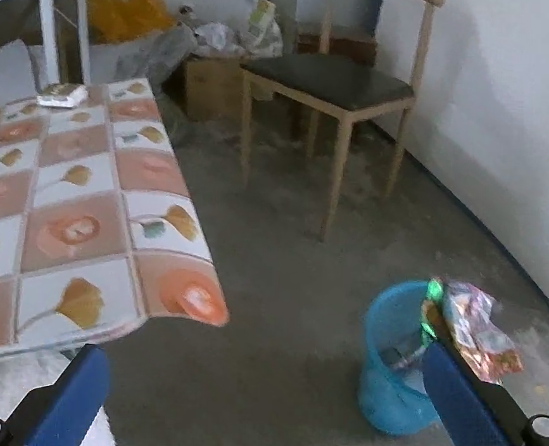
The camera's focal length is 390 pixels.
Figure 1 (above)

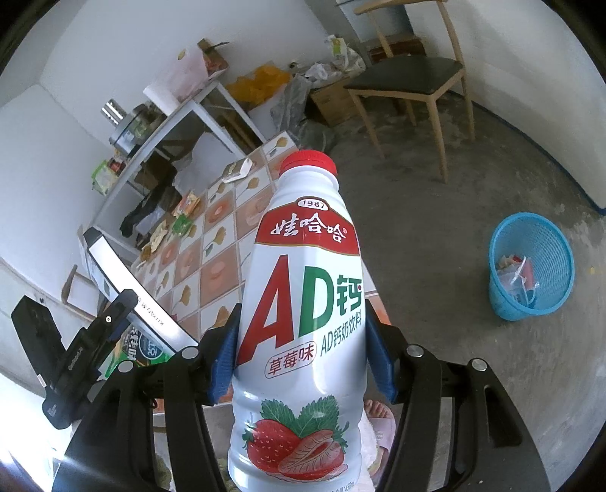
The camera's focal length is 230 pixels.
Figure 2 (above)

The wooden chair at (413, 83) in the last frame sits 529 millimetres from the camera.
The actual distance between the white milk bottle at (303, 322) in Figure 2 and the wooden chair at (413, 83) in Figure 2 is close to 793 millimetres.
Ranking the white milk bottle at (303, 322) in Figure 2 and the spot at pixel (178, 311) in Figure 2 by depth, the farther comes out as the spot at pixel (178, 311) in Figure 2.
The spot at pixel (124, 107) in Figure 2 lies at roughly 1471 millimetres from the camera.
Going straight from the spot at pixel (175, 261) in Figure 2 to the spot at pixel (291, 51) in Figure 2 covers 2039 millimetres.
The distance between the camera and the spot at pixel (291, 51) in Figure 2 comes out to 1488 millimetres.
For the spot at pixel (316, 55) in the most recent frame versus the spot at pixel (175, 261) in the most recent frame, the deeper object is the spot at pixel (316, 55) in the most recent frame.
